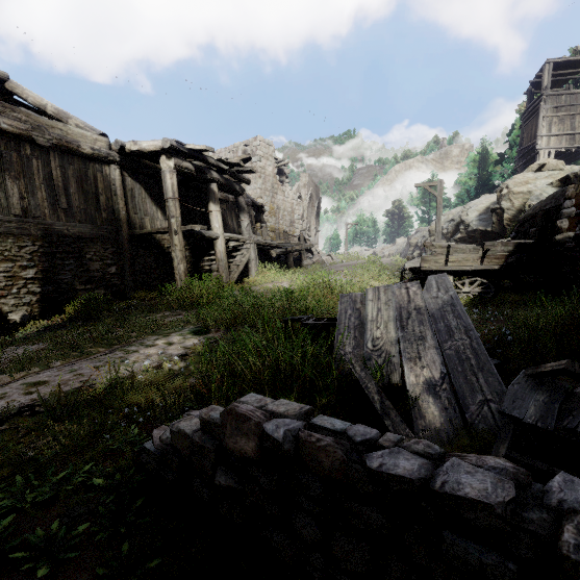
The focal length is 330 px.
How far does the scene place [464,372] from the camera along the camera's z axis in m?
2.97

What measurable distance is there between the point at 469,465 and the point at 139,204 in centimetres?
1293

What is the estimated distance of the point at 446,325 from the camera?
356 centimetres

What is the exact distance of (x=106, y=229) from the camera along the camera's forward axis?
1052 centimetres

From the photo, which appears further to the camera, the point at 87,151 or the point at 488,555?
the point at 87,151

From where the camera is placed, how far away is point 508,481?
910 millimetres

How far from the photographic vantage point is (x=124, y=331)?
20.4ft

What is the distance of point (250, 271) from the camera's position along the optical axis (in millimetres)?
14609

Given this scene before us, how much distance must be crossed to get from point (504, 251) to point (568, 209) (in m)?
2.36

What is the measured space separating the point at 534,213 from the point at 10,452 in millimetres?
14993

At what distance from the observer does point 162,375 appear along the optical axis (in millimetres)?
3789

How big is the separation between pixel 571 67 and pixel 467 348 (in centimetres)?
3289

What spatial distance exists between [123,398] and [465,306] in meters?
6.99

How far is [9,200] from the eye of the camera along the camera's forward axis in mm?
7993

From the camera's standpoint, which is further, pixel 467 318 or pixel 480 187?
pixel 480 187

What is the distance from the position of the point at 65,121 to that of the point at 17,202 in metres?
4.74

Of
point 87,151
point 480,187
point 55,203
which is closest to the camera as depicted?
point 55,203

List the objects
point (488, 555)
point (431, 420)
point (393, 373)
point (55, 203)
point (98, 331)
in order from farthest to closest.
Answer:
1. point (55, 203)
2. point (98, 331)
3. point (393, 373)
4. point (431, 420)
5. point (488, 555)

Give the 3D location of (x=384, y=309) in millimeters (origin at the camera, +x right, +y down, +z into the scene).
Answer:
(1179, 254, 4187)

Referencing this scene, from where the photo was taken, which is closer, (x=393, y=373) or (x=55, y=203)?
(x=393, y=373)

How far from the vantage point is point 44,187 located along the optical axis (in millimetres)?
8886

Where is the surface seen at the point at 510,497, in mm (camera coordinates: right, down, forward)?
(581, 547, 871)

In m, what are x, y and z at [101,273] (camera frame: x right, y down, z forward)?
(-5.81, -0.50, 10.12)
